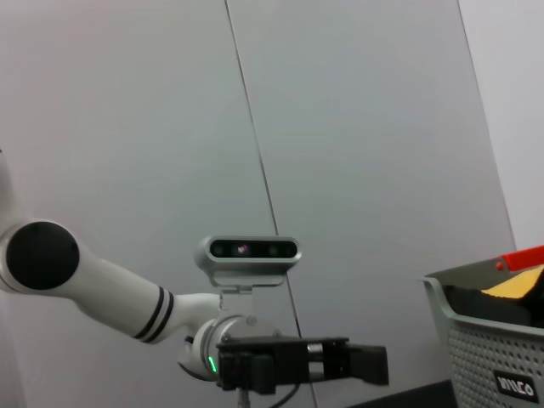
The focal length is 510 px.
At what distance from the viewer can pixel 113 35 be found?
78.8 cm

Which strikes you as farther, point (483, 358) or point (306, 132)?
point (306, 132)

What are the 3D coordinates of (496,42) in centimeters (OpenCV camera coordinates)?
(34.7, -25.7, 82.3)

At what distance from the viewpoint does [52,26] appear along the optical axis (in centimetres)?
77.6

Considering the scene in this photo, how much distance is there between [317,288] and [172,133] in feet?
1.097

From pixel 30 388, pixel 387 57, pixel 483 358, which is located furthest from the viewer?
pixel 387 57

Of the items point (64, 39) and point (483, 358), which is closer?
point (483, 358)

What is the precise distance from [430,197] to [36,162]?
24.48 inches

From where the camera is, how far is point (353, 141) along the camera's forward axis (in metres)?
0.847

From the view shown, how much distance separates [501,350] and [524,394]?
3.9 centimetres

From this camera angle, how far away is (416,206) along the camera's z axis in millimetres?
868

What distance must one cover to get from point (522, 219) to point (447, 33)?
34.2 centimetres

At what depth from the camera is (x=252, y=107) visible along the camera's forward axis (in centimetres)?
81.6

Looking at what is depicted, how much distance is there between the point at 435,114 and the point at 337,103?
17.5 cm

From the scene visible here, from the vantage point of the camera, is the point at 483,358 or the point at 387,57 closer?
the point at 483,358

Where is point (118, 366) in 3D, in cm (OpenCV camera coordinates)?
(-23.5, 23.8, 76.6)

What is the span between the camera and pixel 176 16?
80.7cm

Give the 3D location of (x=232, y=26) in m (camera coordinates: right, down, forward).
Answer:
(-0.072, -0.284, 0.821)

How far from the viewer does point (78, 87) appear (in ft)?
2.537

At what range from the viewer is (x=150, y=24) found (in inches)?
31.43

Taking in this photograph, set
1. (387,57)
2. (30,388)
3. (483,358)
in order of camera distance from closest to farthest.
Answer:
(483,358) → (30,388) → (387,57)

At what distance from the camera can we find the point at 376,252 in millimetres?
849

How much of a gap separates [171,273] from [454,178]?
497mm
